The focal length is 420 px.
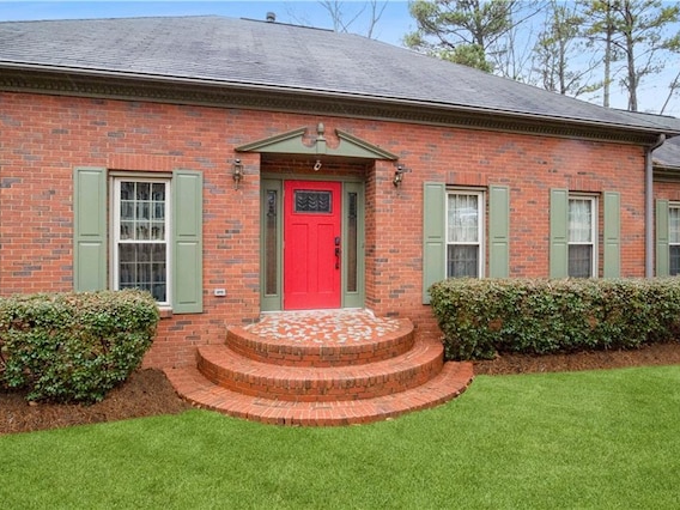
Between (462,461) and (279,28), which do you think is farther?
(279,28)

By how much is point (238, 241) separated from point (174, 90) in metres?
2.10

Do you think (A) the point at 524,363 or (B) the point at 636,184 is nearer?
(A) the point at 524,363

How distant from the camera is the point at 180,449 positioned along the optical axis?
10.8 ft

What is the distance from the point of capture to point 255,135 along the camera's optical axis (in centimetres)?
569

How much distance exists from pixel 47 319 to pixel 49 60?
10.6ft

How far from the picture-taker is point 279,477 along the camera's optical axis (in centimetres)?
296

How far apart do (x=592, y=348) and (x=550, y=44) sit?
53.1 ft

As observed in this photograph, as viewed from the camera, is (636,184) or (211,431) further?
(636,184)

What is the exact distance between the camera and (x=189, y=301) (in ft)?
17.7

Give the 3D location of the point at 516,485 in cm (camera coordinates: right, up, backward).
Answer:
(121, -158, -291)

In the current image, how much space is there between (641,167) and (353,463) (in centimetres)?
774

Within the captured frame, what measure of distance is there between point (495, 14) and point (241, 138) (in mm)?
15688

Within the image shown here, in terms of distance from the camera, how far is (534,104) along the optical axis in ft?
24.1

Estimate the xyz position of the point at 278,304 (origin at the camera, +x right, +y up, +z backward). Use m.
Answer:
(-0.96, -0.77, -6.42)

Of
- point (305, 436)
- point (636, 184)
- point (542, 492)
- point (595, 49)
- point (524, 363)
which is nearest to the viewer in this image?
point (542, 492)

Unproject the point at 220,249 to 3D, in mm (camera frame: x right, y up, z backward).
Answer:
(-1613, 73, -5583)

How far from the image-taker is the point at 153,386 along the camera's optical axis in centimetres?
453

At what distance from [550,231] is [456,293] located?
2.74 m

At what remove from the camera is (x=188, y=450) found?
3288mm

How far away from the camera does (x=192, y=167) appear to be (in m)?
5.45

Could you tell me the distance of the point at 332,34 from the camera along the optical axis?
9.77 metres

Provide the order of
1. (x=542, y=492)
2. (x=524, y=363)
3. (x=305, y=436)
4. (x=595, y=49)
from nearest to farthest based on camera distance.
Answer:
(x=542, y=492)
(x=305, y=436)
(x=524, y=363)
(x=595, y=49)
